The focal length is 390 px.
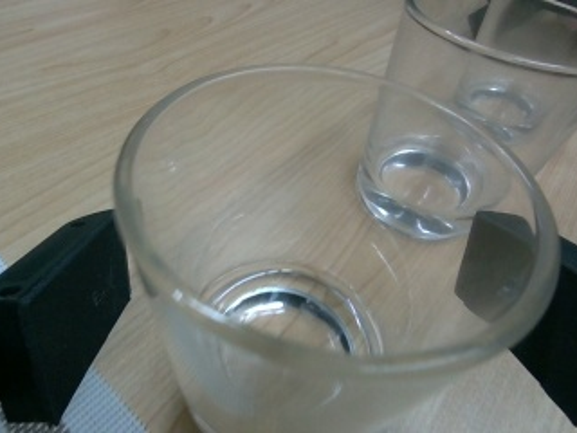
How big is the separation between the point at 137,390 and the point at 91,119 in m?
0.149

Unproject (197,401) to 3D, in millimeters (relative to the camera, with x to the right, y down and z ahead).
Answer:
(-23, 47, 97)

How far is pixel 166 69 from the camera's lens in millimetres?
247

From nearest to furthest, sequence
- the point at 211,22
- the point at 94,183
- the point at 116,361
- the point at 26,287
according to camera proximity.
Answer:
the point at 26,287
the point at 116,361
the point at 94,183
the point at 211,22

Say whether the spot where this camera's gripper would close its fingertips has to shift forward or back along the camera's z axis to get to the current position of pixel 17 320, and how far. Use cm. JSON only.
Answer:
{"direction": "back", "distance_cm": 5.9}

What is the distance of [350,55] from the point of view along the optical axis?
292 mm

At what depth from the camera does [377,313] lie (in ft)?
0.436

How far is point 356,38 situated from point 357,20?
0.037m

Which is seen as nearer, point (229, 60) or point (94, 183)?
point (94, 183)

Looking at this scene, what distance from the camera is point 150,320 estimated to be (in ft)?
0.435

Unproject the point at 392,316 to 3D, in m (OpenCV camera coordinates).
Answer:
(0.034, 0.033, 0.130)

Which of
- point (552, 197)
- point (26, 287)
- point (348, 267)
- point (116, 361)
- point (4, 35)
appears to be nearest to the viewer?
point (26, 287)

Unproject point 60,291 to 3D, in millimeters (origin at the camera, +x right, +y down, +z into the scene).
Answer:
(-39, 13, 64)

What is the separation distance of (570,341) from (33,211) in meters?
0.180

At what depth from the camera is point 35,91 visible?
0.706 feet

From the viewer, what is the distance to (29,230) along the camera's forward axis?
0.151m

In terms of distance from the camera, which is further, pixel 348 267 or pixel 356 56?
pixel 356 56

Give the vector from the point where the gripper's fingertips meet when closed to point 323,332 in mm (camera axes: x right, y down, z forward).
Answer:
(10, 30, 15)

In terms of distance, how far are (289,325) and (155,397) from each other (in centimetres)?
4.7

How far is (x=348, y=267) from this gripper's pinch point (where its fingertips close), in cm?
4.2

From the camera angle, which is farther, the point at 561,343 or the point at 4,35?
the point at 4,35

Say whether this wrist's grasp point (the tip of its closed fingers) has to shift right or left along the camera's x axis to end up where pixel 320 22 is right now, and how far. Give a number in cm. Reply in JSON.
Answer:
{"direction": "right", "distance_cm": 2.4}

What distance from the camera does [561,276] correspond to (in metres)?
0.072

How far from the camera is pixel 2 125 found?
192mm

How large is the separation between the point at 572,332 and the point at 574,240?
5.68 inches

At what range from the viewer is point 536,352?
0.254 ft
